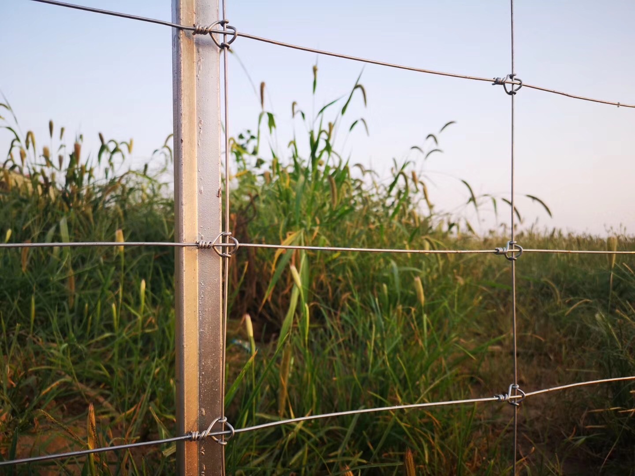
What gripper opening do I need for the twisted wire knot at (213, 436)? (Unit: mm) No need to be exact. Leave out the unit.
21
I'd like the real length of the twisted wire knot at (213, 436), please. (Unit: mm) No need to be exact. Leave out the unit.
41
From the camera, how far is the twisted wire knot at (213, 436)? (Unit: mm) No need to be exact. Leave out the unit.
783
